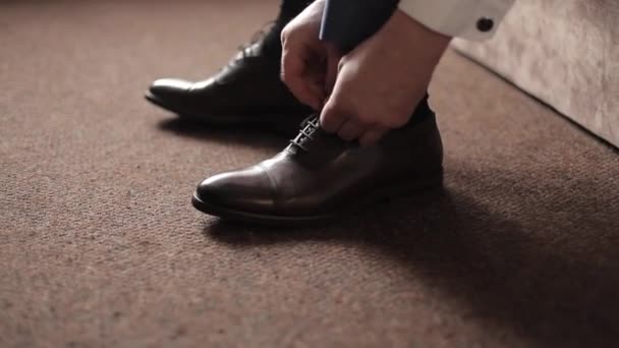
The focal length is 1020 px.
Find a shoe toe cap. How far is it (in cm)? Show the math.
Pixel: (238, 191)
Endpoints: (195, 190), (272, 191)
Span in pixels = sqrt((272 - 195)^2 + (191 - 190)^2) = 77 px
Physical span ≈ 8.5 cm
Distance = focal length * physical span / span in pixels = 1020 * 8.5 / 77 = 112.6 cm
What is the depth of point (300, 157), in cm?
117.0
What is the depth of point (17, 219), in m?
1.163
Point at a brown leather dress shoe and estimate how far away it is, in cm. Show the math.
Pixel: (328, 176)
Endpoints: (195, 207), (442, 148)
Span in pixels = sqrt((442 - 195)^2 + (207 - 148)^2) = 254 px
Physical span ≈ 28.8 cm
Distance = focal length * physical span / span in pixels = 1020 * 28.8 / 254 = 115.7 cm
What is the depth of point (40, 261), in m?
1.074
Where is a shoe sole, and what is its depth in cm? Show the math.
Pixel: (318, 218)
Endpoints: (195, 208), (442, 185)
Span in pixels = sqrt((442 - 195)^2 + (208 - 185)^2) = 248 px
Physical span ≈ 27.7 cm
Distance = focal length * physical span / span in pixels = 1020 * 27.7 / 248 = 113.9 cm
